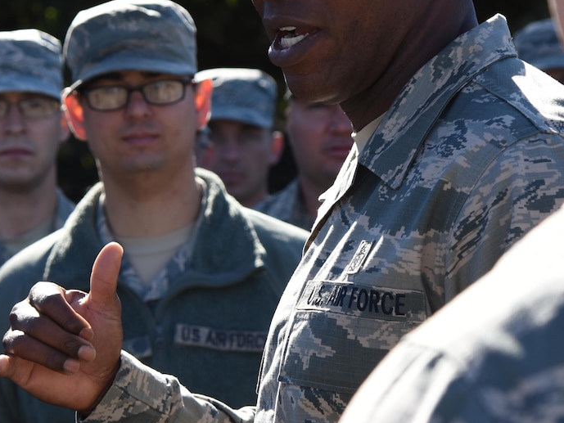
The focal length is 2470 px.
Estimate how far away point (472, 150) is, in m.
1.944
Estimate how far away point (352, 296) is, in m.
1.949
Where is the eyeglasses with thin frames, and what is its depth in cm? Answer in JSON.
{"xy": [122, 93], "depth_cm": 290.3}
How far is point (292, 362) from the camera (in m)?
1.971
